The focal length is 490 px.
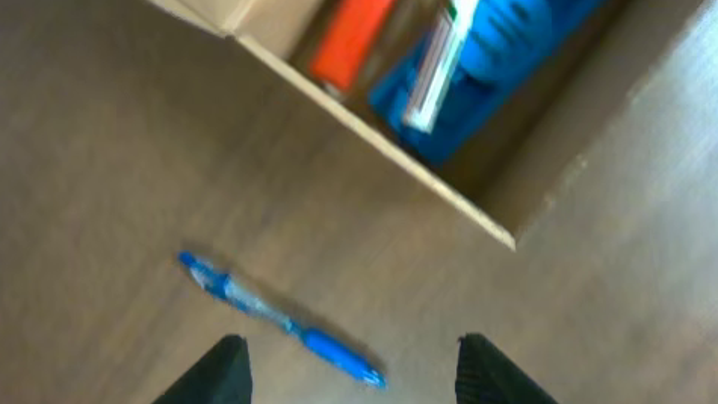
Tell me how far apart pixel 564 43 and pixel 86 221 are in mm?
295

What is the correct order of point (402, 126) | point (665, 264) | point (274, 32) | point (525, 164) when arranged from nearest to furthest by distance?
point (274, 32), point (525, 164), point (402, 126), point (665, 264)

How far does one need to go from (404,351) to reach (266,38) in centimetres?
19.8

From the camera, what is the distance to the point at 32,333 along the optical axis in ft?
1.004

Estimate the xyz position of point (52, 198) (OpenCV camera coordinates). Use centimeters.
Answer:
(-18.4, -0.2, 29.3)

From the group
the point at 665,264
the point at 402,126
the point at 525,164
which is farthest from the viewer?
the point at 665,264

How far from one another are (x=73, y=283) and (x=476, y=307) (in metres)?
0.246

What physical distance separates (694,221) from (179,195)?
30.4cm

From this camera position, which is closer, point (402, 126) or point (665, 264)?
point (402, 126)

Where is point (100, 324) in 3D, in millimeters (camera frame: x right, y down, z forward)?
(-160, 75, 304)

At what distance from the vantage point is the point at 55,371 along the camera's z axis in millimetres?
309

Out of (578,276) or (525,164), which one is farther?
(578,276)

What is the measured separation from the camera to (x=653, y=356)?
0.300 metres

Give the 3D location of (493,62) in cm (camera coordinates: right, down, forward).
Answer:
(6.8, -7.1, 24.7)

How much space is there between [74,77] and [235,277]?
0.490 feet

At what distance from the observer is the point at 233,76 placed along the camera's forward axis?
0.280 m

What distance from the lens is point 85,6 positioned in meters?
0.275

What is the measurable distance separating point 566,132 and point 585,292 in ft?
0.408

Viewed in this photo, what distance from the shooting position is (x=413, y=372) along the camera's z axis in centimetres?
30.4

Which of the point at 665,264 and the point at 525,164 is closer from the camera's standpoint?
the point at 525,164

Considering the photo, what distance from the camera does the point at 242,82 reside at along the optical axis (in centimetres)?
28.0

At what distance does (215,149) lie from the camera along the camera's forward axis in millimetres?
286

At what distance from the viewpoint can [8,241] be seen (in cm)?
29.7
